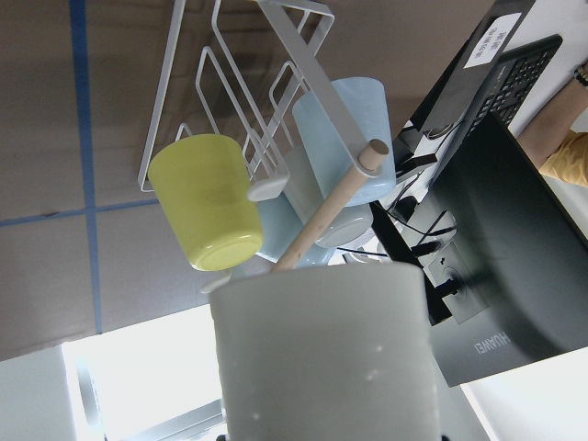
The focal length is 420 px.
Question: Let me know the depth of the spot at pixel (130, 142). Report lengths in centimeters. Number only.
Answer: 40.1

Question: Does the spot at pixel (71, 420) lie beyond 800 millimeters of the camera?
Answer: Yes

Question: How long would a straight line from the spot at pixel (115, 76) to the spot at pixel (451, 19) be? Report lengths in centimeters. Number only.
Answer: 33.6

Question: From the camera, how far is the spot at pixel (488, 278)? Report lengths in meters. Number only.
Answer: 0.663

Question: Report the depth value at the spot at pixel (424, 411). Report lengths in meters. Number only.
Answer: 0.115

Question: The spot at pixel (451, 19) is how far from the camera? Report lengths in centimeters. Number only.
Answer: 44.1

